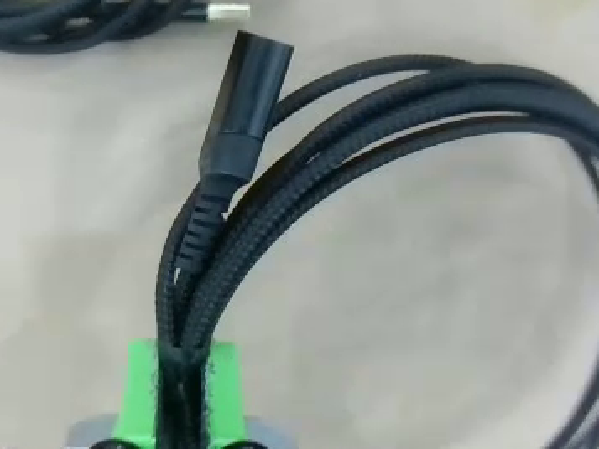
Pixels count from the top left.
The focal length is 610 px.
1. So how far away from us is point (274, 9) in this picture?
0.184 m.
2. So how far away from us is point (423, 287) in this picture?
0.220 m.
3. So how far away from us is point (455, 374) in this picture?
0.234 m.
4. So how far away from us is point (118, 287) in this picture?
0.202 m.
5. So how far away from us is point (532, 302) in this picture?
0.230 m.
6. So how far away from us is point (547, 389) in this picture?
0.244 m.
